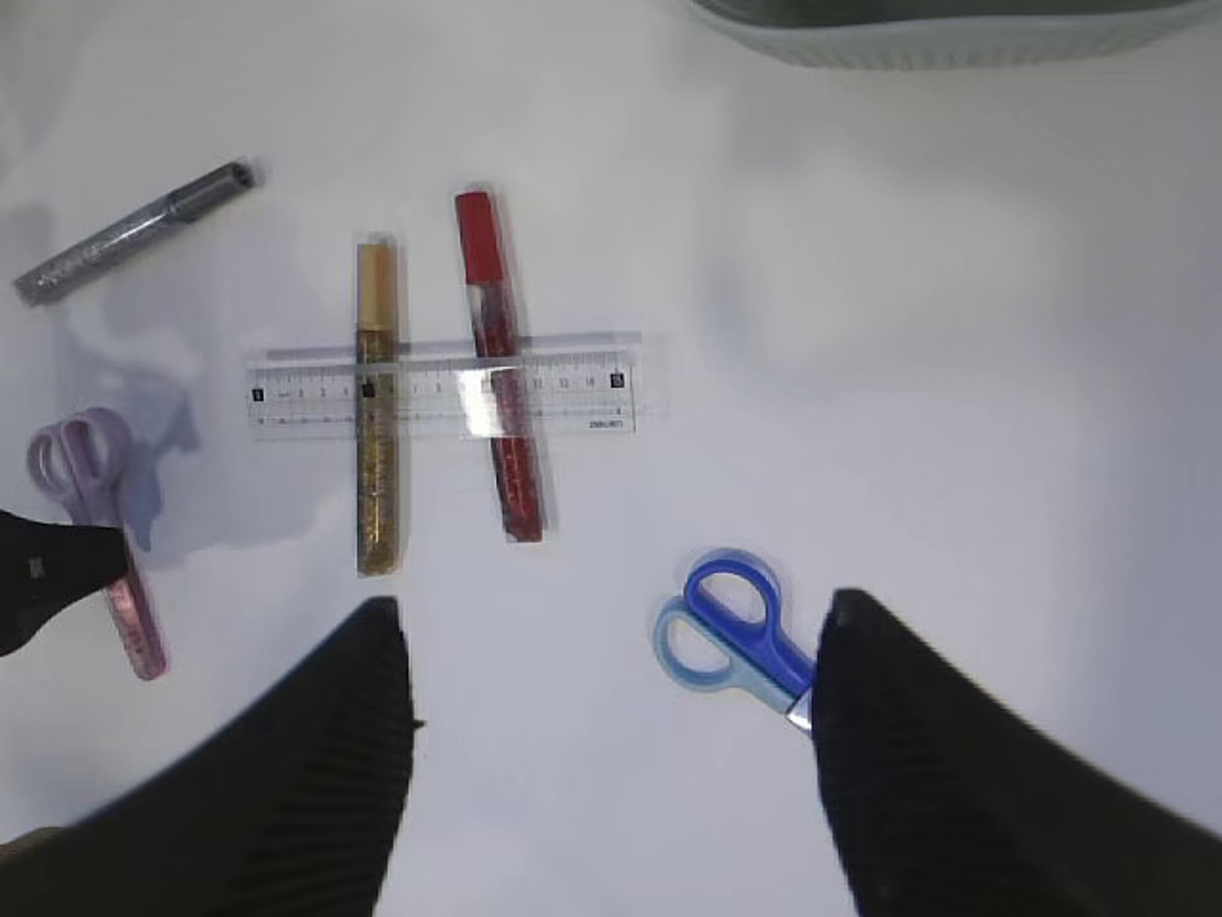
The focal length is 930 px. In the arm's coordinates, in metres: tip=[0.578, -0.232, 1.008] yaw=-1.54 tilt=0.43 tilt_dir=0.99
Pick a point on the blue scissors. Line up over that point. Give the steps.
Blue scissors: at (766, 667)
Going straight down, the gripper lands at: (811, 387)
Gap right in the picture: about -0.011 m
Gap up in the picture: about -0.099 m
Picture right, in the arm's axes = (cos(yaw), sin(yaw)) = (cos(-1.54), sin(-1.54)) = (0.031, -1.000)
Picture up, in the arm's axes = (-sin(yaw), cos(yaw)) = (1.000, 0.031)
Move = gap right * picture right + gap up * picture up = -0.011 * (0.031, -1.000) + (-0.099) * (1.000, 0.031) = (-0.099, 0.008) m
Goal = tip + move = (0.578, -0.232) + (-0.099, 0.008) = (0.479, -0.224) m
Distance to move = sqrt((-0.099)^2 + 0.008^2) = 0.099 m
Lined up before the move (within 0.02 m)? 0.099 >= 0.02, so no
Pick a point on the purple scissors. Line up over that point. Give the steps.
Purple scissors: at (79, 453)
Going straight down, the gripper lands at: (811, 387)
Gap right in the picture: about -0.323 m
Gap up in the picture: about -0.044 m
Picture right, in the arm's axes = (cos(yaw), sin(yaw)) = (cos(-1.54), sin(-1.54)) = (0.031, -1.000)
Picture up, in the arm's axes = (-sin(yaw), cos(yaw)) = (1.000, 0.031)
Move = gap right * picture right + gap up * picture up = -0.323 * (0.031, -1.000) + (-0.044) * (1.000, 0.031) = (-0.054, 0.322) m
Goal = tip + move = (0.578, -0.232) + (-0.054, 0.322) = (0.524, 0.090) m
Distance to move = sqrt((-0.054)^2 + 0.322^2) = 0.326 m
Lined up before the move (within 0.02 m)? 0.326 >= 0.02, so no
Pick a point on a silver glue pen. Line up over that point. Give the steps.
Silver glue pen: at (65, 272)
Going straight down, the gripper lands at: (811, 387)
Gap right in the picture: about -0.315 m
Gap up in the picture: about 0.036 m
Picture right, in the arm's axes = (cos(yaw), sin(yaw)) = (cos(-1.54), sin(-1.54)) = (0.031, -1.000)
Picture up, in the arm's axes = (-sin(yaw), cos(yaw)) = (1.000, 0.031)
Move = gap right * picture right + gap up * picture up = -0.315 * (0.031, -1.000) + 0.036 * (1.000, 0.031) = (0.026, 0.316) m
Goal = tip + move = (0.578, -0.232) + (0.026, 0.316) = (0.604, 0.084) m
Distance to move = sqrt(0.026^2 + 0.316^2) = 0.317 m
Lined up before the move (within 0.02 m)? 0.317 >= 0.02, so no
